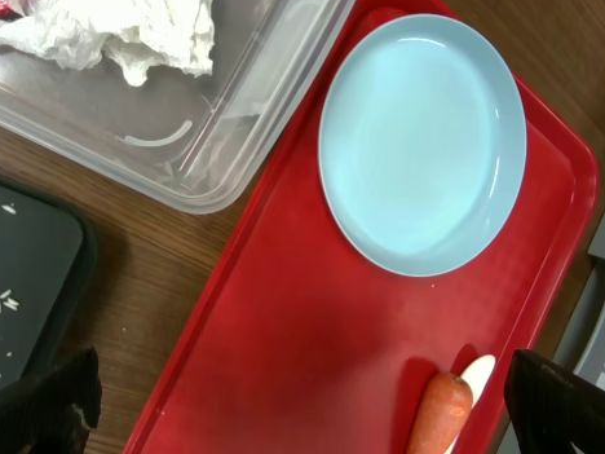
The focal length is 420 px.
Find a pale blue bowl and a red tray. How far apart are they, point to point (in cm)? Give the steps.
Pale blue bowl: at (424, 123), depth ≈ 31.7 cm
Red tray: at (321, 336), depth ≈ 30.7 cm
Gap in the image plane ≈ 17.7 cm
Depth gap = 31.7 - 30.7 = 1.0 cm
Total distance = √(gap in the image plane² + depth gap²) = √(17.7² + 1.0²) = 17.7 cm
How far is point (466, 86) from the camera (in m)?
0.327
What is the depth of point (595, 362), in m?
0.374
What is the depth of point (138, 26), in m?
0.202
